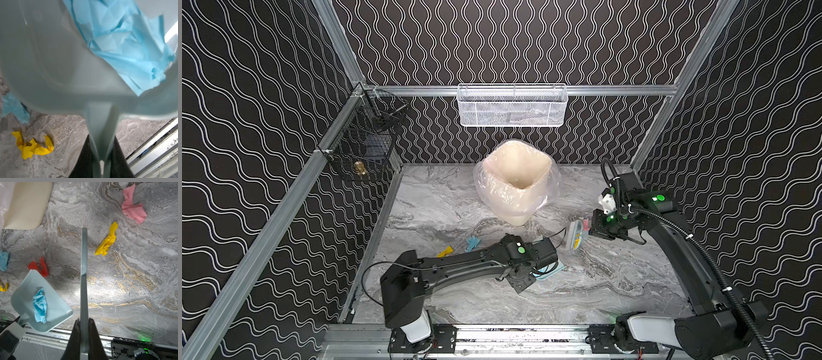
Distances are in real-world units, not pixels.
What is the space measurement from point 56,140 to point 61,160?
2.55 inches

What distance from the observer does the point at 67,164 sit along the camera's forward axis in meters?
0.296

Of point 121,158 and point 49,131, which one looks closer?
point 121,158

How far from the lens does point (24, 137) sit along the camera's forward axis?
0.309 m

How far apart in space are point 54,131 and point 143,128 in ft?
0.687

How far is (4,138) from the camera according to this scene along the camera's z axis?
340 mm

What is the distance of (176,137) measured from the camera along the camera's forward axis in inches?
6.93

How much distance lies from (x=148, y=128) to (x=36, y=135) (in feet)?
0.916

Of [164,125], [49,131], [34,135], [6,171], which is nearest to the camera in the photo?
[164,125]

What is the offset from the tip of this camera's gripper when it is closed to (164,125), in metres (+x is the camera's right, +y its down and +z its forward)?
(0.134, 0.020, 0.082)

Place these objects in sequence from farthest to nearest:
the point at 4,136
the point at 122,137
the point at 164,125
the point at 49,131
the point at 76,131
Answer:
1. the point at 4,136
2. the point at 49,131
3. the point at 76,131
4. the point at 122,137
5. the point at 164,125

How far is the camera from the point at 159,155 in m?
0.199

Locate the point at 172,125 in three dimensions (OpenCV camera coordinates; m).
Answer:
(0.158, 0.064, 0.171)

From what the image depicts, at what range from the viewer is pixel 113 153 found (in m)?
0.074

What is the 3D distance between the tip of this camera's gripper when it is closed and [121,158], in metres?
0.028

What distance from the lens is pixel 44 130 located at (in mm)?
278

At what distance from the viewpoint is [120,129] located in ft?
0.684

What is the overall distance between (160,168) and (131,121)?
123 mm

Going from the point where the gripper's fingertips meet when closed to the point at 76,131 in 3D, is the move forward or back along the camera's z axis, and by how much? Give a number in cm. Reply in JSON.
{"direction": "forward", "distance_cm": 15.1}

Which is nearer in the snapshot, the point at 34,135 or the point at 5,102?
the point at 5,102

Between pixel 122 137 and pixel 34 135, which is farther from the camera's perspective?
pixel 34 135

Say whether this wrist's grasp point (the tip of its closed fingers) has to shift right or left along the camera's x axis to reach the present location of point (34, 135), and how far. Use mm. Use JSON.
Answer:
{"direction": "left", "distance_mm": 154}

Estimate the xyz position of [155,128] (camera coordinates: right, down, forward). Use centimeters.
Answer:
(13.2, 7.2, 18.4)

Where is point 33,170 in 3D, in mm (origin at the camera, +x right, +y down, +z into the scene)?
(-170, 237, 353)

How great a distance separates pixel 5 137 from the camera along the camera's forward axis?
335mm

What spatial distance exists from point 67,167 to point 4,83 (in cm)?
26.0

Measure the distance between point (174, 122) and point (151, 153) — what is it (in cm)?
8.1
